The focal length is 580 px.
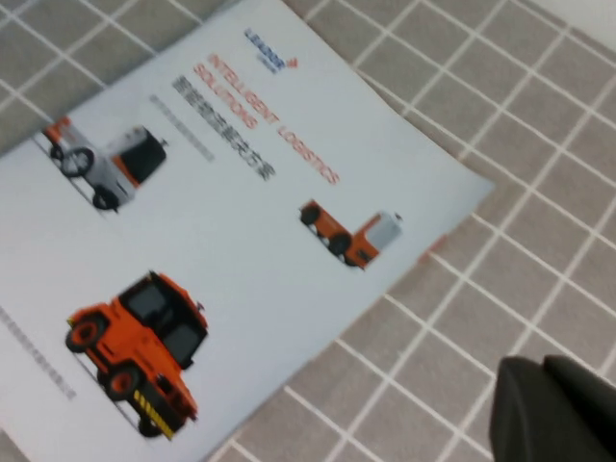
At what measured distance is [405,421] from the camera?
0.319 m

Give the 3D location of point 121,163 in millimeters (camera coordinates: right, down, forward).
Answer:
(-109, -48, 347)

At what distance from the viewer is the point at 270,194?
1.152 feet

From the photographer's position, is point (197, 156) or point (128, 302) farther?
point (197, 156)

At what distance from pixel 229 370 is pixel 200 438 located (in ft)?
0.121

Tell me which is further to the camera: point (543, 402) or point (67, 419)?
point (67, 419)

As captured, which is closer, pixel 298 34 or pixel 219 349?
pixel 219 349

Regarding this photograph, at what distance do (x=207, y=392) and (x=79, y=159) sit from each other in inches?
6.11

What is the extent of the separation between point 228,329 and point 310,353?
0.155ft

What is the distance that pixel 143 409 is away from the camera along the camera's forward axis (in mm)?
304

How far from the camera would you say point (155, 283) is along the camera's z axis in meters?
0.326

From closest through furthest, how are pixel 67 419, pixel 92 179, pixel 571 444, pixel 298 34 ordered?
pixel 571 444 → pixel 67 419 → pixel 92 179 → pixel 298 34

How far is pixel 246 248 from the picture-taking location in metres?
0.339

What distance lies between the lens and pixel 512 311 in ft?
1.135

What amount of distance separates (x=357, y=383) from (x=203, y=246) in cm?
11.6

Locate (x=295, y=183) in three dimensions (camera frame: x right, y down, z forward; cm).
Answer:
(-0.7, -3.7, 35.6)

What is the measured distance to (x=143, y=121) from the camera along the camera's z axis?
1.171 ft

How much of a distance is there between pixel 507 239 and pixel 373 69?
0.141 meters

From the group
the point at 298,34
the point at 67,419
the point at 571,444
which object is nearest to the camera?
the point at 571,444

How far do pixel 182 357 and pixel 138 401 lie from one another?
0.031 meters

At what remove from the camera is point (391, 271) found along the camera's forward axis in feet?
1.129

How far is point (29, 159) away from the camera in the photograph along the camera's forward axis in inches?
13.44

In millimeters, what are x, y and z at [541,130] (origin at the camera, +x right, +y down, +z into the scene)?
(155, -75, 388)
